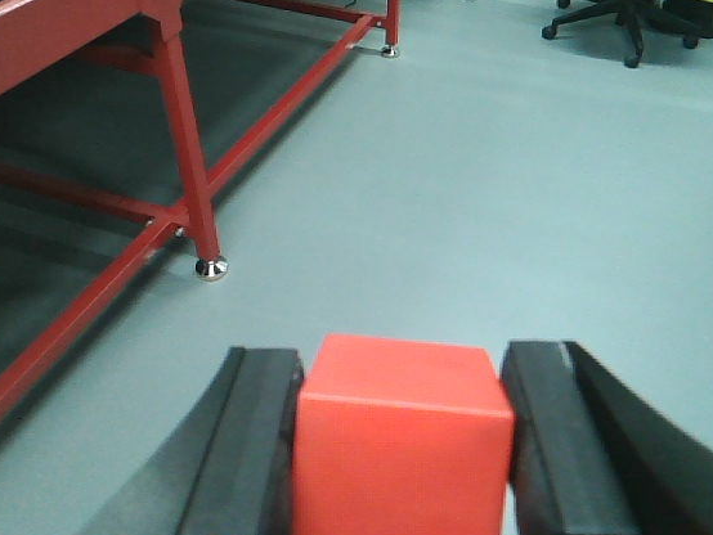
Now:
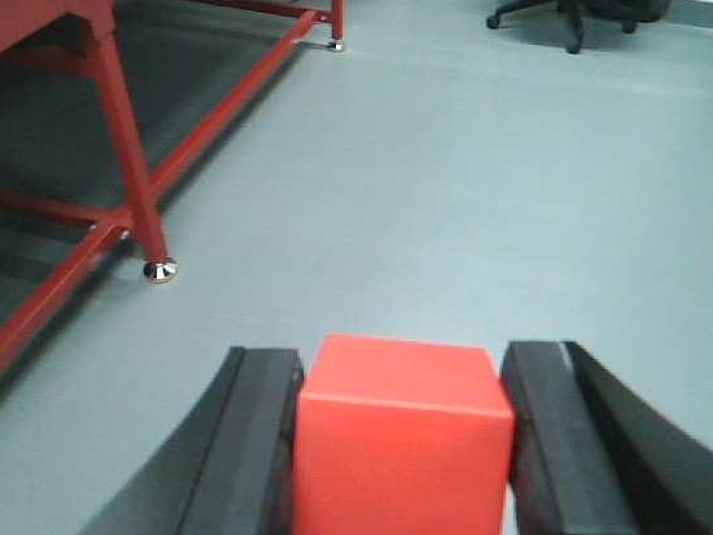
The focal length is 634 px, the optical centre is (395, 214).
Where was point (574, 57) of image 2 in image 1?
[632, 71]
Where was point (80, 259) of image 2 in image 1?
[136, 253]
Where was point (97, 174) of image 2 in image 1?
[154, 170]
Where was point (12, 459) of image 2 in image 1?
[63, 445]
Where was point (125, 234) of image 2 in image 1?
[180, 231]
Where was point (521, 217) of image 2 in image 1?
[572, 233]
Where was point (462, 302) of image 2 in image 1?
[509, 316]
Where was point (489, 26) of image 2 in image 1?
[545, 36]
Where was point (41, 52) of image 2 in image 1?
[112, 51]
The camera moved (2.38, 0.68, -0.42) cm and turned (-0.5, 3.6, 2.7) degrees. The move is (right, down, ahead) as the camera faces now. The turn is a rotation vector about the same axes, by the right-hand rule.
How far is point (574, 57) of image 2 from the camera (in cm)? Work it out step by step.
Match in image 1: (632, 71)
Lens distortion: small
Without the rotation = (632, 71) rotated by (0.5, -3.6, -2.7) degrees = (581, 58)
Shift in x = 581 − 574 = 7 px, too small to triangulate
Depth ≈ 264.9 cm
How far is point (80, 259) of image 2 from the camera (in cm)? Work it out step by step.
Match in image 1: (136, 253)
Lens distortion: small
Without the rotation = (136, 253) rotated by (0.5, -3.6, -2.7) degrees = (90, 262)
Shift in x = 90 − 80 = 10 px
Pixels from centre = 90 − 395 = -305 px
Depth = (focal length × move right − pixels from centre × move ahead) / shift = (634 × 2.38 − (-305) × (-0.42)) / 10 = (1508.92 − 128.1) / 10 = 1380.82 / 10 = 138.1 cm
